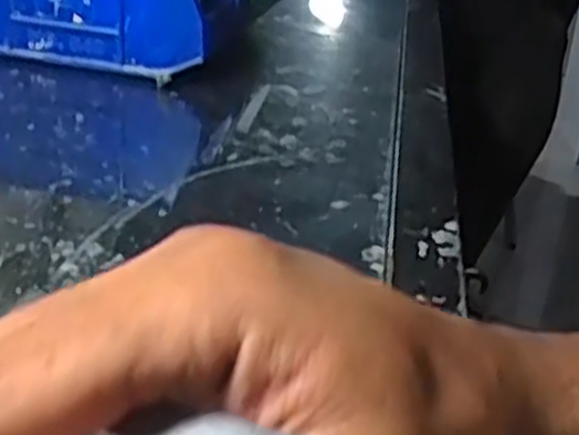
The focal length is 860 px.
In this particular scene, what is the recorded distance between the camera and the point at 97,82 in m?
0.555

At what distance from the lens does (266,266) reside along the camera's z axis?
0.498 ft

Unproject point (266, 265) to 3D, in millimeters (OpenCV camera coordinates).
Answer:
(-4, 8, 152)

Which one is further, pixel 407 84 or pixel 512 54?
pixel 512 54

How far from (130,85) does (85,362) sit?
43.0cm

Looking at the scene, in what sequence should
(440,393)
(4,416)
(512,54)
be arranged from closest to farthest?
(4,416)
(440,393)
(512,54)

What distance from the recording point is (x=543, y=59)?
1140 mm

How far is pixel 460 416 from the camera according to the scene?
16.2 centimetres

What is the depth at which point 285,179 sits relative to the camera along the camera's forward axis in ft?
1.401

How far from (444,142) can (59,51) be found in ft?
0.835

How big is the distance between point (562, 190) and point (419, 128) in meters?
2.222

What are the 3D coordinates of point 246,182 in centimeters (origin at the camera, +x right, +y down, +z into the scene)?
(-2.1, -1.7, 42.1)

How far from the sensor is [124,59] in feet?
1.808

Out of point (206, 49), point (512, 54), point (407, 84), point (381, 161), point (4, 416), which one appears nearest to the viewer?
point (4, 416)

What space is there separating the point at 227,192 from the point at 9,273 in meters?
0.111

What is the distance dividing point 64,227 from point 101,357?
23.7 cm

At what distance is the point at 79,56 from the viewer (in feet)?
1.826

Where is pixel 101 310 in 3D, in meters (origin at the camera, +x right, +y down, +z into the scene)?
(-0.031, 0.015, 0.144)

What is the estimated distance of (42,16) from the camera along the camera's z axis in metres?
0.554

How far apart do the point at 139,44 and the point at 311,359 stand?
43.1cm

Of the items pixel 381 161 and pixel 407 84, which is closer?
pixel 381 161

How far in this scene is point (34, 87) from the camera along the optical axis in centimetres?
57.3

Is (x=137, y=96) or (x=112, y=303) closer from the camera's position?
(x=112, y=303)
